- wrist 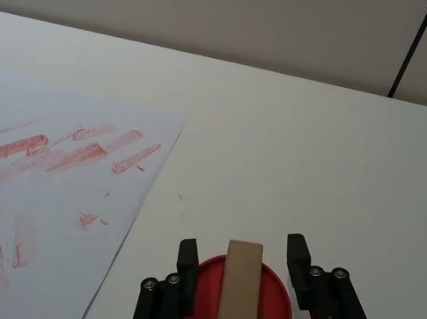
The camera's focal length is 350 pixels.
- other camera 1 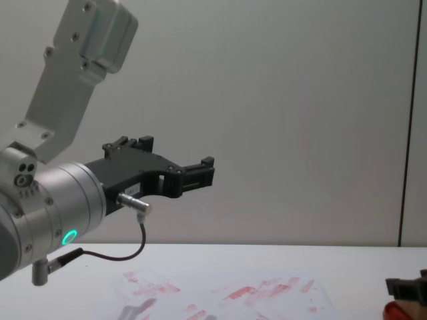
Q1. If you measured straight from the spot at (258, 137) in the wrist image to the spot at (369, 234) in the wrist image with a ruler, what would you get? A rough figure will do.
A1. approx. 0.11m

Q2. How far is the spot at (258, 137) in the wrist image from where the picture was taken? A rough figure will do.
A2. approx. 0.28m

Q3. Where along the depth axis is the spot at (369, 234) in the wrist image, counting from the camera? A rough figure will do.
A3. approx. 0.23m

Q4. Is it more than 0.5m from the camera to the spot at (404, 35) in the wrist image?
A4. no

